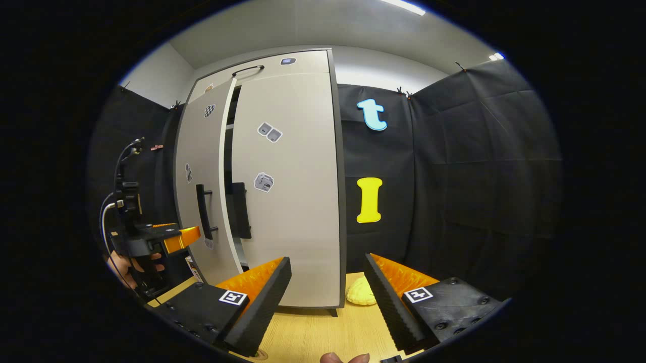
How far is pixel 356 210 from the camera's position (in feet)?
3.166

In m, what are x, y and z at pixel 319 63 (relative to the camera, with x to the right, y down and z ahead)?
(-0.015, -0.409, 0.349)

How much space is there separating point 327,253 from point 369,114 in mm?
973

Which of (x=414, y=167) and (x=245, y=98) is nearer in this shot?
(x=245, y=98)

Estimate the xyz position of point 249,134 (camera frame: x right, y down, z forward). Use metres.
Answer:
(-0.169, -0.131, 0.324)

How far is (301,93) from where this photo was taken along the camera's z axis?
1.084 ft

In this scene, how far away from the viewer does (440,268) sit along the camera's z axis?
2.238ft

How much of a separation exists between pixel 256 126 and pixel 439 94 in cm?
106.5

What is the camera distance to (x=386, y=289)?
0.250 ft

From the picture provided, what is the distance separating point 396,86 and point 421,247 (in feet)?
4.635

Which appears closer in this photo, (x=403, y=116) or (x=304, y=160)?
(x=304, y=160)

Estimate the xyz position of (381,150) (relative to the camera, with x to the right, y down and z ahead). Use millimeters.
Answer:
(365, -253, 967)

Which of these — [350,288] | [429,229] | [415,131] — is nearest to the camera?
[350,288]

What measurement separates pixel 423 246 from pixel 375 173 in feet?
2.176

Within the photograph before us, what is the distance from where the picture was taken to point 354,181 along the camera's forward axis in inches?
37.71

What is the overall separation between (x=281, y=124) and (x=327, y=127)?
0.338 ft

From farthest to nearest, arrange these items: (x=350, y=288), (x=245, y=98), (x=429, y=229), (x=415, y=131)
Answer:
(x=415, y=131), (x=429, y=229), (x=350, y=288), (x=245, y=98)

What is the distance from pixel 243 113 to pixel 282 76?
0.155 metres

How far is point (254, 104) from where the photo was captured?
322 mm

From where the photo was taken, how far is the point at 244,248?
33.7 cm

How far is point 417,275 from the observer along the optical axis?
8.4 cm

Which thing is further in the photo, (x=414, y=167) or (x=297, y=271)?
(x=414, y=167)

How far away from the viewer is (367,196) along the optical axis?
0.968m
